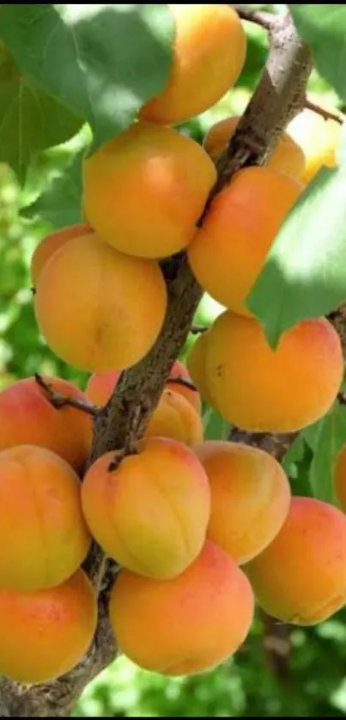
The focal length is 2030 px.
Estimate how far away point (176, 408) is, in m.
0.690
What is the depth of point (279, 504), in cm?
67.7
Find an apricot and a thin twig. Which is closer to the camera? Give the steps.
Apricot: at (240, 234), depth ≈ 61.0 cm
Thin twig: at (65, 399), depth ≈ 68.1 cm
Depths: 61.0 < 68.1
Closer to the camera: apricot
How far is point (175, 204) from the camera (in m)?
0.613
